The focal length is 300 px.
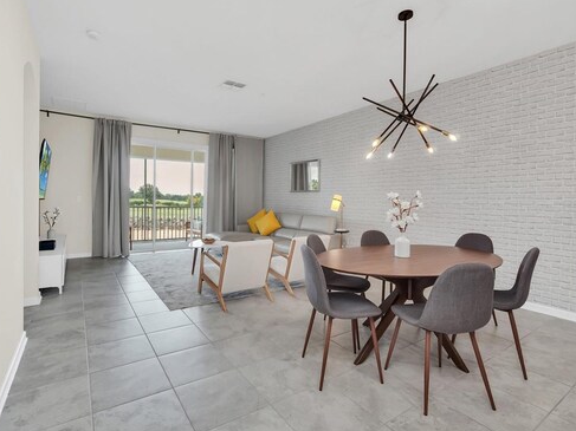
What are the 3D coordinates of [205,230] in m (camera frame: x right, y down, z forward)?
(-2.02, 0.35, 7.11)

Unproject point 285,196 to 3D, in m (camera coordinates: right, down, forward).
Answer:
(-0.09, -0.47, 7.23)

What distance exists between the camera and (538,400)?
6.72ft

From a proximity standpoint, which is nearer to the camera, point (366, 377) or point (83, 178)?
point (366, 377)

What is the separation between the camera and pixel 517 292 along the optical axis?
7.89 ft

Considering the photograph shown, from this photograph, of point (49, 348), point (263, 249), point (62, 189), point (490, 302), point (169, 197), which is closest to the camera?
point (490, 302)

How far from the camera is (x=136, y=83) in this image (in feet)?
13.1

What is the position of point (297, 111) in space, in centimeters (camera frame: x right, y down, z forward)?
(15, -194, 553)

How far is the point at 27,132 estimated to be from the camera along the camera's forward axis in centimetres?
269

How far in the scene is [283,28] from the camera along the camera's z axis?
2775 mm

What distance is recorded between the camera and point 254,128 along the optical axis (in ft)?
22.1

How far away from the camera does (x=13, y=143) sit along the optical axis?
183cm

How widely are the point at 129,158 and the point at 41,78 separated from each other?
2.27 metres

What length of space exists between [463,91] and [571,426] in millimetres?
3604

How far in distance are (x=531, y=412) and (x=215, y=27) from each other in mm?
3697

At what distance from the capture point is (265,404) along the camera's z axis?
6.13ft

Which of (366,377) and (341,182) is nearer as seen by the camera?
(366,377)

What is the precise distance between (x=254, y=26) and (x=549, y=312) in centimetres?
423

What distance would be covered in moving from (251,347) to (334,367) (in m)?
0.68

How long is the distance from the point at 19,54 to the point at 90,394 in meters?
2.43

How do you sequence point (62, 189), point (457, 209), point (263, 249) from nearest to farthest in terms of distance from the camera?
1. point (263, 249)
2. point (457, 209)
3. point (62, 189)

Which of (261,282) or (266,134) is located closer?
(261,282)

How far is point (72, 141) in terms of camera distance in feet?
17.9
